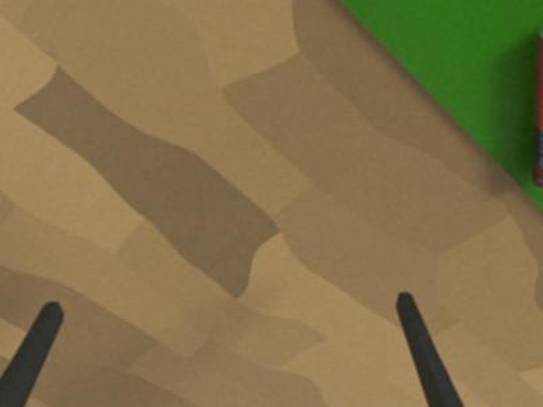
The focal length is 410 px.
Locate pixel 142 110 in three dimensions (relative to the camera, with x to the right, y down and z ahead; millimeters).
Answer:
(-37, -27, 119)

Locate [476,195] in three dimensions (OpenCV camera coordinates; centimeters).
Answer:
(6.7, -0.2, 13.5)

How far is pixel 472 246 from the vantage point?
0.481 feet

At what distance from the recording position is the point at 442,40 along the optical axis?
107mm

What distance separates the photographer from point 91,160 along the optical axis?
0.421 ft

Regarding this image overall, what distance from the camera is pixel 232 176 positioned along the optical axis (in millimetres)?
131

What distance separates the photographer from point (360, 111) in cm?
11.9

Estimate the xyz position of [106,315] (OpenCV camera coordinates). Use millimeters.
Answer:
(-69, 47, 168)

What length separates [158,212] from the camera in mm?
139

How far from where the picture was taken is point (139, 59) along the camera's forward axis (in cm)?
11.1

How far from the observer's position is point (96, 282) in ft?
0.516

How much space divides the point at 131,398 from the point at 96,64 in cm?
16.5

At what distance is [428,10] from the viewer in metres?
0.103

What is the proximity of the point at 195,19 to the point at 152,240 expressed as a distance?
7.6 cm

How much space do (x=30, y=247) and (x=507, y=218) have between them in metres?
0.169
